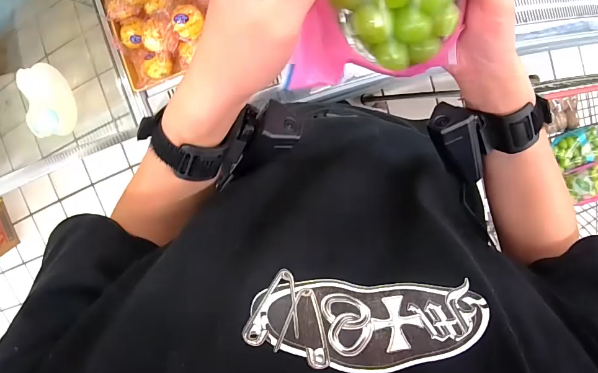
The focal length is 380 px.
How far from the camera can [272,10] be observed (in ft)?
0.52

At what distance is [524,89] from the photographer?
242mm

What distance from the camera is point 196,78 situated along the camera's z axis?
7.94 inches

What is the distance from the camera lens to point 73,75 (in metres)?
1.34

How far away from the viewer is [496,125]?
267 mm

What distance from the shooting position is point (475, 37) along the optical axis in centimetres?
21.6

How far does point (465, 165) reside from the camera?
0.931 feet

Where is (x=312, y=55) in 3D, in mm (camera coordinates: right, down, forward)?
(9, -80, 222)

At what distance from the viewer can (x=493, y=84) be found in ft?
0.79

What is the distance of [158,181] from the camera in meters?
0.26
